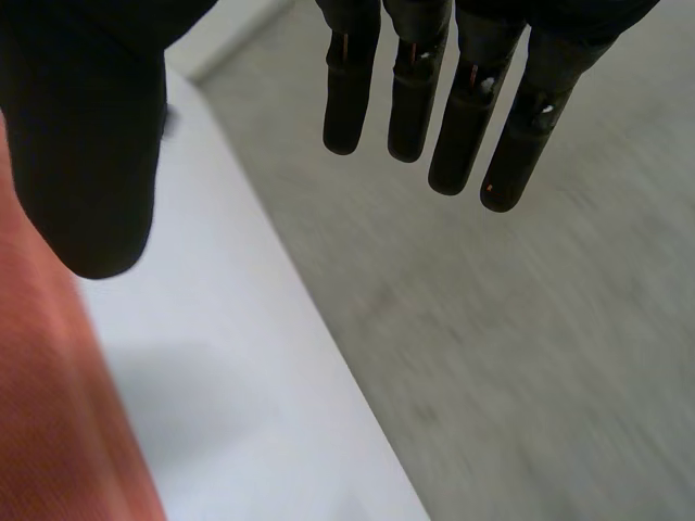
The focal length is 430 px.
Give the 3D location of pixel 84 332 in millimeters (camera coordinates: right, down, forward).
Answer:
(-169, 49, 276)

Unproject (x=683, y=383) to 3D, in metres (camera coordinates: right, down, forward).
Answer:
(0.417, 0.155, 0.519)

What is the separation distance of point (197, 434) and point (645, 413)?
0.534 metres

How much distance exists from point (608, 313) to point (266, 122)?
648mm

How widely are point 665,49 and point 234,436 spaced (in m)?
0.726

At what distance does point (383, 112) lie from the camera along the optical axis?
0.727 metres

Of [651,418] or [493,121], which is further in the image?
[493,121]

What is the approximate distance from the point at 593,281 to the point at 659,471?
0.239 metres

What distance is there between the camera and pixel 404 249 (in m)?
0.677

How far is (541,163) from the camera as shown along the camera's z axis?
0.622 meters

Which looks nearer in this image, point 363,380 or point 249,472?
point 249,472

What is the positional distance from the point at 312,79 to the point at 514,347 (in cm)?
57.8

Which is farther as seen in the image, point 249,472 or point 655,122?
point 655,122

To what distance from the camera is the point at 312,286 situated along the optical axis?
2.375ft

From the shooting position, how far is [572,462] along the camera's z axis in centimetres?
54.8

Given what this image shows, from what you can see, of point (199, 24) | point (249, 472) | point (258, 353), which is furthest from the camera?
point (199, 24)

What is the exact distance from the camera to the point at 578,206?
0.594m

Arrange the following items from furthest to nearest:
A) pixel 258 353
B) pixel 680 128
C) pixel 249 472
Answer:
1. pixel 680 128
2. pixel 258 353
3. pixel 249 472

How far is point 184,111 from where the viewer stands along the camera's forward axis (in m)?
0.720

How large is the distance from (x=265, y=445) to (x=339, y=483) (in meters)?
0.116

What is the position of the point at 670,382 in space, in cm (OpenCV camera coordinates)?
(40.5, 15.6, 52.4)

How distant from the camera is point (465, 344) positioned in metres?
0.620

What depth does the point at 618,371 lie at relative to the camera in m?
0.546
